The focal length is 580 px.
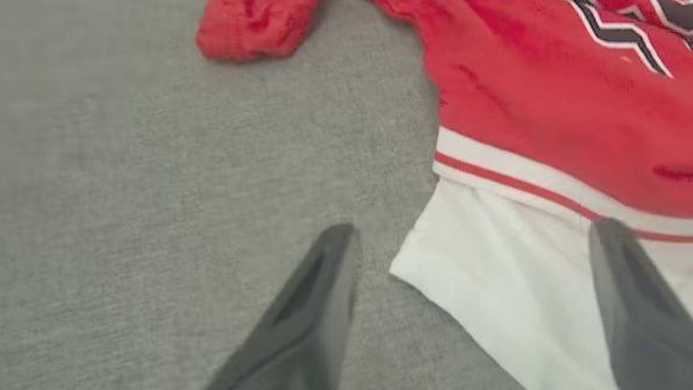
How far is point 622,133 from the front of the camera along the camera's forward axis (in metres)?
0.19

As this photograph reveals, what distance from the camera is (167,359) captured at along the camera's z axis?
0.20 m

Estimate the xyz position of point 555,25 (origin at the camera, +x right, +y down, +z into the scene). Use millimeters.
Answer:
(85, -71, 228)

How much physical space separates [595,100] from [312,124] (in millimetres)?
113

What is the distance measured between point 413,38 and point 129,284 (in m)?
0.15

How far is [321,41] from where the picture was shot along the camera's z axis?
10.71 inches

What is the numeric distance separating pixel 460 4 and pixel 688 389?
209 mm

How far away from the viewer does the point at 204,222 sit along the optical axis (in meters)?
0.22

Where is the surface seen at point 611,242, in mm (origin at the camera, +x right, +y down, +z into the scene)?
(43, 8, 90)

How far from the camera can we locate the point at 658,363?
6.8 cm

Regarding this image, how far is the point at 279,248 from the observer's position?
21.4 cm

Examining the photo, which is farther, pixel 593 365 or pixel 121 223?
pixel 121 223

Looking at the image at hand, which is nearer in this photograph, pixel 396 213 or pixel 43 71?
pixel 396 213

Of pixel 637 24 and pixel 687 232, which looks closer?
pixel 687 232

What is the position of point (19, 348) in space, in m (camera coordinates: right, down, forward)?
(-0.100, 0.048, 0.209)

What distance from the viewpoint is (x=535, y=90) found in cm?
21.4

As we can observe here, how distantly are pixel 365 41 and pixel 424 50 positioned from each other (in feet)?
0.11

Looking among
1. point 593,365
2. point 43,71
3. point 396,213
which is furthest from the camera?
point 43,71

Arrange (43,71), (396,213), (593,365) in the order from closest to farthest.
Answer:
(593,365)
(396,213)
(43,71)

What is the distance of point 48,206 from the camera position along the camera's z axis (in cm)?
23.8

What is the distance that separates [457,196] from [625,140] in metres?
0.06

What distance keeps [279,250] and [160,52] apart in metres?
0.12

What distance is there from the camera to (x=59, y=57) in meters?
0.29
